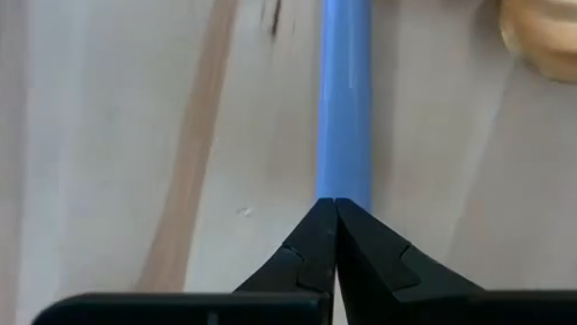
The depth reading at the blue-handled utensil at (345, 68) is 10.5cm.
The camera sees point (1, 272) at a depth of 13.2cm.
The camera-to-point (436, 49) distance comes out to 10.9cm.
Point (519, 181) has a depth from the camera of 11.8cm.
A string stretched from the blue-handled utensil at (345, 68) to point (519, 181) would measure 6.9cm.
